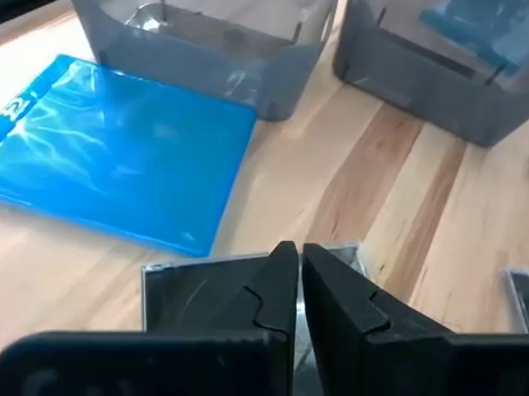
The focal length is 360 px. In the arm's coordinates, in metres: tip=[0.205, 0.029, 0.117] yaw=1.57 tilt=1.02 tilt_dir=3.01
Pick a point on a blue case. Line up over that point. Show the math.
Blue case: at (111, 148)
Going straight down, the gripper lands at: (244, 361)
Gap right in the picture ≈ -0.104 m
Gap up in the picture ≈ 0.132 m
Picture right, in the arm's axes = (cos(yaw), sin(yaw)) = (cos(1.57), sin(1.57)) = (0.001, 1.000)
Picture up, in the arm's axes = (-sin(yaw), cos(yaw)) = (-1.000, 0.001)
Move = gap right * picture right + gap up * picture up = -0.104 * (0.001, 1.000) + 0.132 * (-1.000, 0.001) = (-0.132, -0.104) m
Target = tip + move = (0.205, 0.029) + (-0.132, -0.104) = (0.073, -0.075) m
Length of the move = sqrt((-0.132)^2 + (-0.104)^2) = 0.168 m
Lined up before the move (within 0.02 m)? 0.168 >= 0.02, so no
